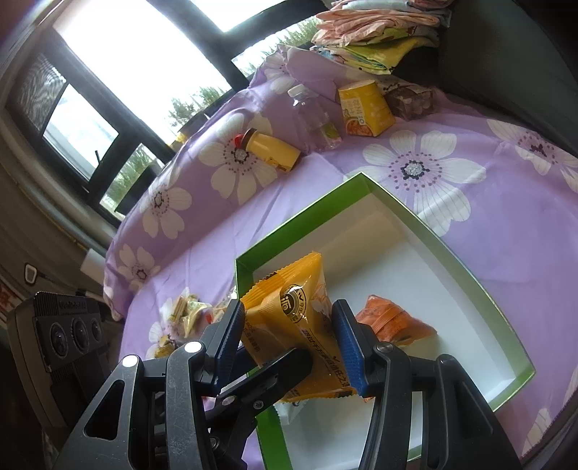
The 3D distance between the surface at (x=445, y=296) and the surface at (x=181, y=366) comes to 8.9 inches.
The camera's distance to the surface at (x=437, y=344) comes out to 6.2 inches.
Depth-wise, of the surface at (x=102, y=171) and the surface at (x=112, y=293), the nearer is the surface at (x=112, y=293).
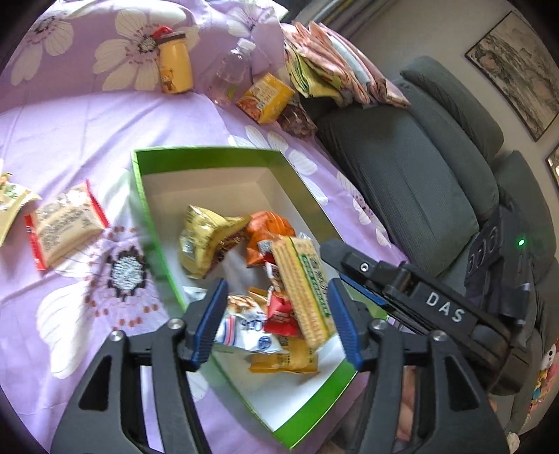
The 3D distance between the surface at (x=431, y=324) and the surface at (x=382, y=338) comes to 1.3 inches.
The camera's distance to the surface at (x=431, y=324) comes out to 2.9 inches.
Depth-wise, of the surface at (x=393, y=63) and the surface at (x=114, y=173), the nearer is the surface at (x=114, y=173).
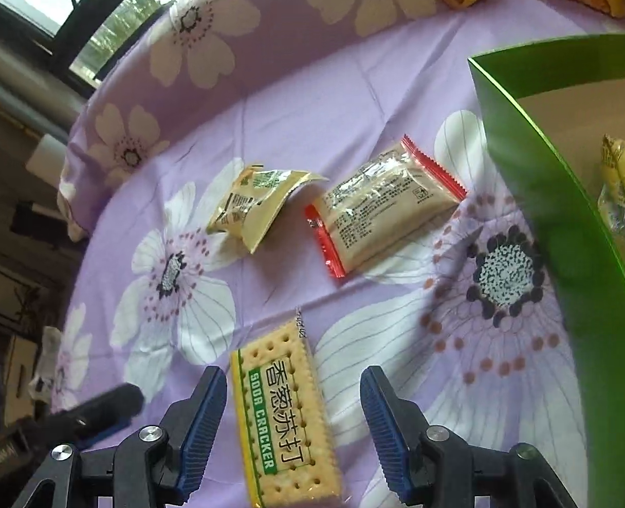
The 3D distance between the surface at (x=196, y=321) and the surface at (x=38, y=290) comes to 96.8 inches.
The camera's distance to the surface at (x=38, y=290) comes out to 67.7 inches.
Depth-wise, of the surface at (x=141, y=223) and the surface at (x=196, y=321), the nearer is the surface at (x=196, y=321).
